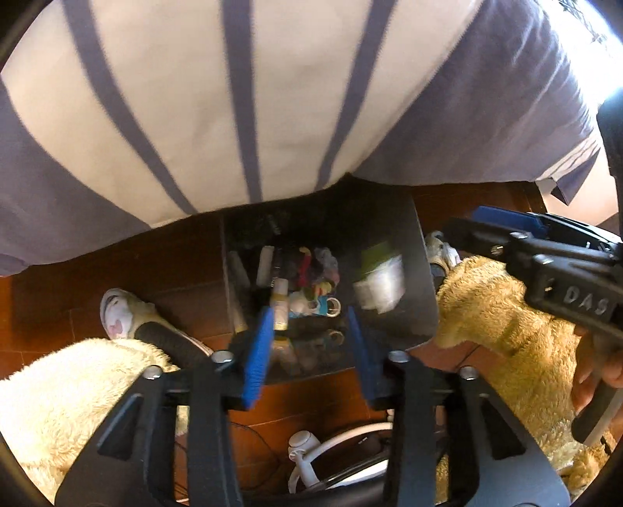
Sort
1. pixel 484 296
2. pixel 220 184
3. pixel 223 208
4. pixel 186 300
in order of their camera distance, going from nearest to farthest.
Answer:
pixel 220 184 → pixel 223 208 → pixel 484 296 → pixel 186 300

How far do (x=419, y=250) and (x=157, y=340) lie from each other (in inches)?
14.32

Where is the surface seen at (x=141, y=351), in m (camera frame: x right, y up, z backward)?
(-0.196, -0.115, -0.208)

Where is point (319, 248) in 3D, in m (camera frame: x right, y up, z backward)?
(0.012, 0.006, -0.411)

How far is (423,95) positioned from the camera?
4.02 inches

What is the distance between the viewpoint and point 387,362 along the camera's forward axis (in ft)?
0.250

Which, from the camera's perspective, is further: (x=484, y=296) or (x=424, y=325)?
(x=484, y=296)

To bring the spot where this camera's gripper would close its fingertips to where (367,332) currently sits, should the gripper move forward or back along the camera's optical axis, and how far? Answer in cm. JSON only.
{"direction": "back", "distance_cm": 3.2}

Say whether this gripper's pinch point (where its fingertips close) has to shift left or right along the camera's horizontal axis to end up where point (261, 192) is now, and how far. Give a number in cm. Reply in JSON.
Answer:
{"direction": "left", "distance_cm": 3.6}

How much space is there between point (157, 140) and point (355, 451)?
1.767ft

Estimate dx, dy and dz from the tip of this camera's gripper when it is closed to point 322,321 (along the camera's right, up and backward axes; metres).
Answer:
(0.018, -0.082, -0.263)

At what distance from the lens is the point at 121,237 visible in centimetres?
15.8

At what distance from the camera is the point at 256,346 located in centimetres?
8.9

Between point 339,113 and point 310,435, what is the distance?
18.10 inches

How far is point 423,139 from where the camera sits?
0.149 m

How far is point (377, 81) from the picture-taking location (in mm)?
89

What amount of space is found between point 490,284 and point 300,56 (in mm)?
329

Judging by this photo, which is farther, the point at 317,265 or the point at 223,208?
the point at 317,265

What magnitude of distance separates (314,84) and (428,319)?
0.228 metres

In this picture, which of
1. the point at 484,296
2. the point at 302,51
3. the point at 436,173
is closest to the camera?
the point at 302,51

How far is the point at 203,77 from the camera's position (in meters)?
0.065

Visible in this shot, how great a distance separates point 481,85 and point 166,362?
15.45 inches

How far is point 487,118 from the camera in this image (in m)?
0.121

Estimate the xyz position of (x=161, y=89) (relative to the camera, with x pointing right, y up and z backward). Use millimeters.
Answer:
(-57, 61, -62)

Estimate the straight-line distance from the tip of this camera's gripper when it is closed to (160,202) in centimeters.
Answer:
12.2

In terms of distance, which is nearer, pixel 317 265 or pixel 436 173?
pixel 436 173

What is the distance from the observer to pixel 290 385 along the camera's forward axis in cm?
37.6
